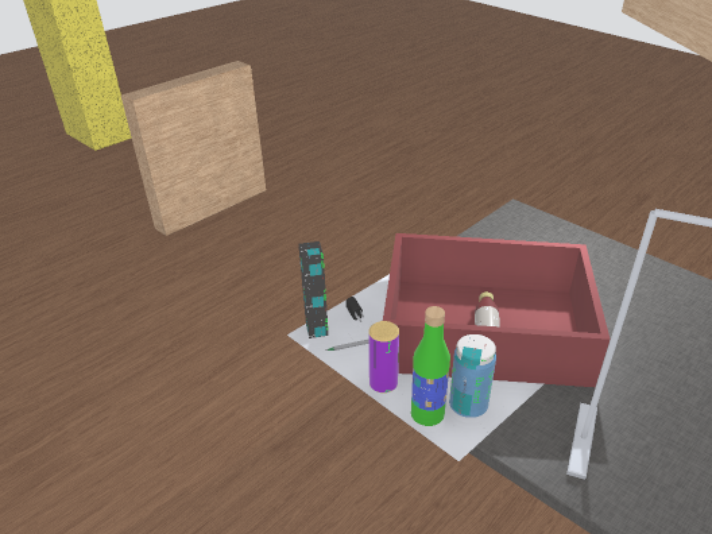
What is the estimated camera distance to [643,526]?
3.028ft

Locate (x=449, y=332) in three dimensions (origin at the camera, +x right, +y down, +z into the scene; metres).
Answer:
(0.166, 0.116, 1.130)

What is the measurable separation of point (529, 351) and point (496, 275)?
292 mm

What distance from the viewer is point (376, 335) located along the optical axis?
1094 millimetres

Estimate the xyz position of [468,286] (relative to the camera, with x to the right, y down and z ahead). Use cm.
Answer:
(24.9, 4.4, 141.7)

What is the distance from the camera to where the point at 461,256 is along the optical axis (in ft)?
4.52

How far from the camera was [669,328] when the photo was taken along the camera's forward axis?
50.88 inches

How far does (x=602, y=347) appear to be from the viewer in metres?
1.10

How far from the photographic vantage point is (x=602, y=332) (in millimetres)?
1107

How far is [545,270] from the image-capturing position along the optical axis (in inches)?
53.85

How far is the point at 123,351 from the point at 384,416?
3.125 ft

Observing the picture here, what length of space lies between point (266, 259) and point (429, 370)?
1787 millimetres

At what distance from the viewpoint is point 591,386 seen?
1.16 meters

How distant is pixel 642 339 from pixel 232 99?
2.11m

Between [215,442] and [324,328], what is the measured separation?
0.85m

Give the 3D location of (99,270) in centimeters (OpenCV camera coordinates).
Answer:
(-102.7, 1.9, 268.6)

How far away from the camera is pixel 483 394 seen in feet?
3.52
